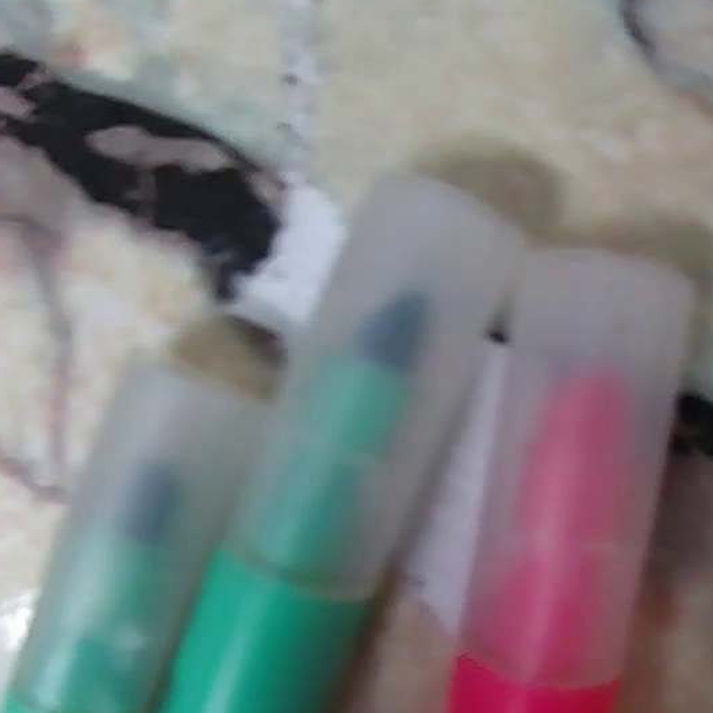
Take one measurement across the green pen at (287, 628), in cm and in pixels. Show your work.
Actual size ≈ 1.5 cm
Edge pixels: (202, 591), (348, 655)
Size in pixels = √((348 − 202)² + (655 − 591)²) = 159 px
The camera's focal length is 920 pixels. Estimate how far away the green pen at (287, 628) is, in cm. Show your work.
Distance from the camera = focal length × actual size ÷ size in pixels = 920 × 1.5 ÷ 159 = 8.7 cm
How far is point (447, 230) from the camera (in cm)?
8.4
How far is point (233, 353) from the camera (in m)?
0.086
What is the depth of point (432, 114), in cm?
8.3
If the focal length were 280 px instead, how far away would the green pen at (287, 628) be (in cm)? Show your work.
Distance from the camera = focal length × actual size ÷ size in pixels = 280 × 1.5 ÷ 159 = 2.6 cm
